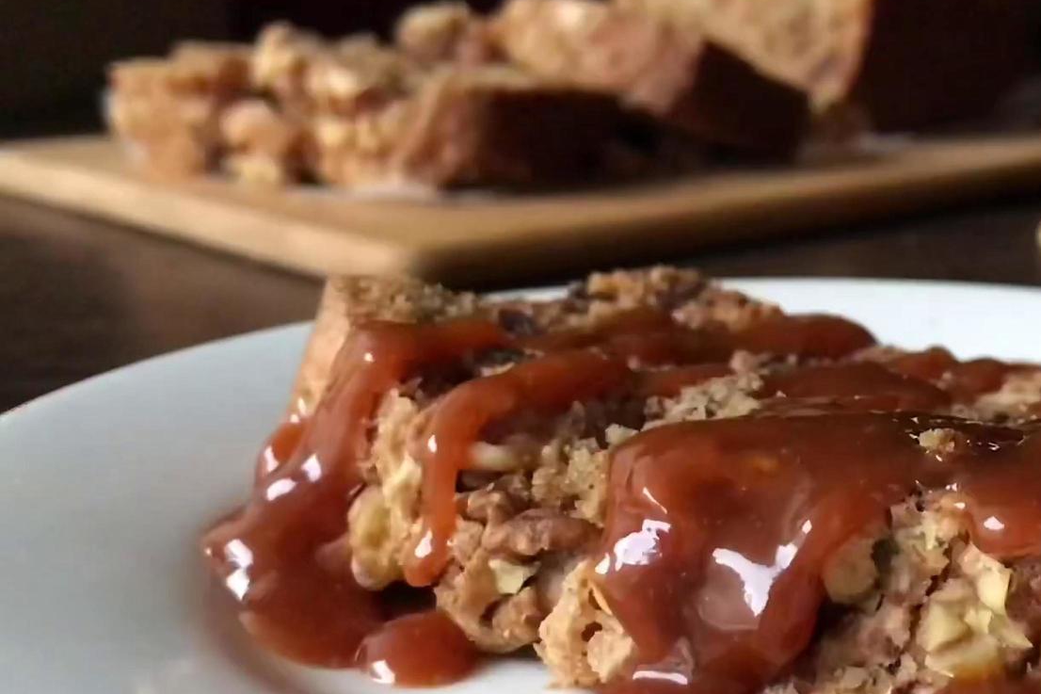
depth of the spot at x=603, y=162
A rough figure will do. 0.49 m
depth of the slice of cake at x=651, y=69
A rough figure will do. 0.50 m
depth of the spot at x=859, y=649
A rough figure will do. 0.26 m
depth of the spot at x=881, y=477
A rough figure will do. 0.26 m
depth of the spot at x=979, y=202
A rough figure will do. 0.53 m
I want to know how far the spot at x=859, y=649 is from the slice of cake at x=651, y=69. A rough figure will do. 0.26 m
